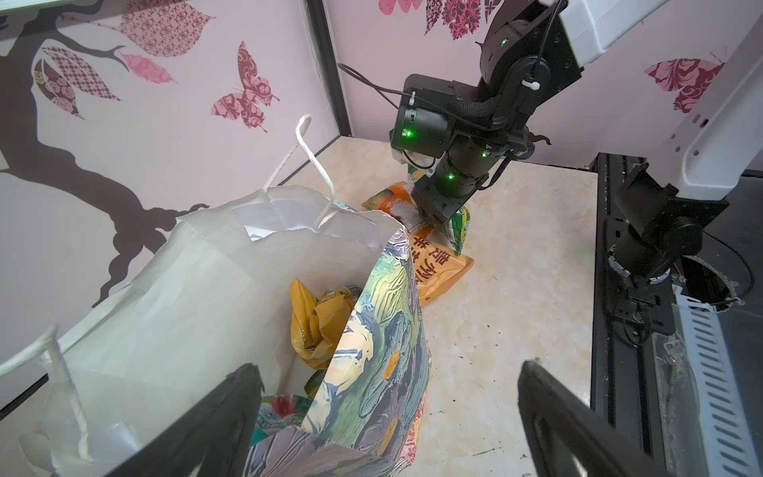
Measured from the fingertips, the yellow snack packet at (314, 326) is 204mm away.
The Euclidean distance from the gripper fingertips to the paper bag at (372, 351) is 50mm.
